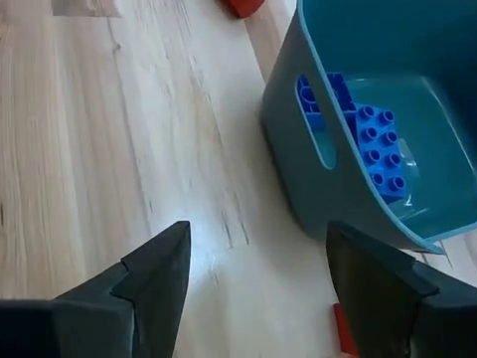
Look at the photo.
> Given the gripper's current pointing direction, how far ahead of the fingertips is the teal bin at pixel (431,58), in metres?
0.183 m along the approach axis.
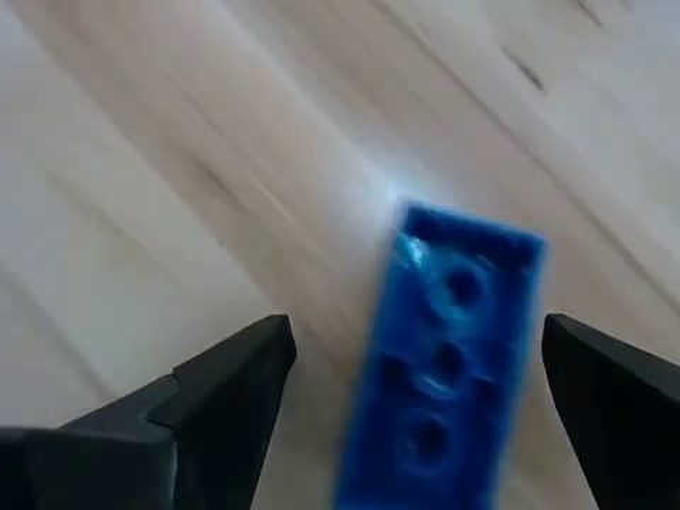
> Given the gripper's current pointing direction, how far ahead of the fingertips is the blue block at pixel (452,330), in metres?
0.007 m along the approach axis.
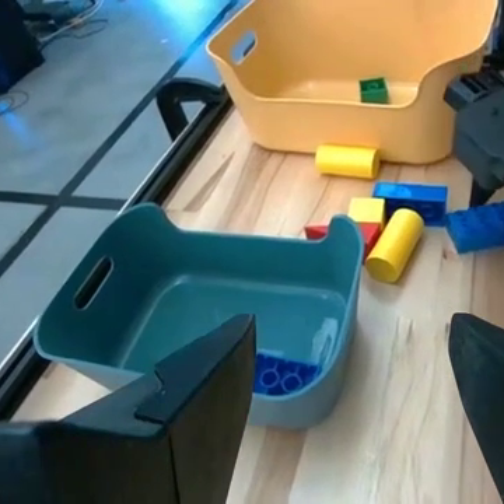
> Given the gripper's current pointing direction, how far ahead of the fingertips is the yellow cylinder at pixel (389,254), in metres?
0.248 m along the approach axis.
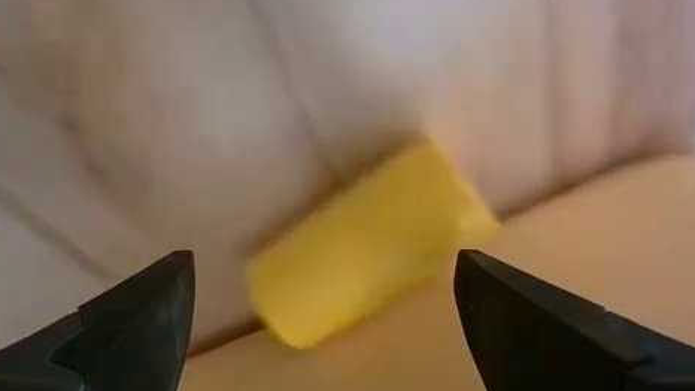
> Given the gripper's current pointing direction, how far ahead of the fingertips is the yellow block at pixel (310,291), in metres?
0.023 m along the approach axis.
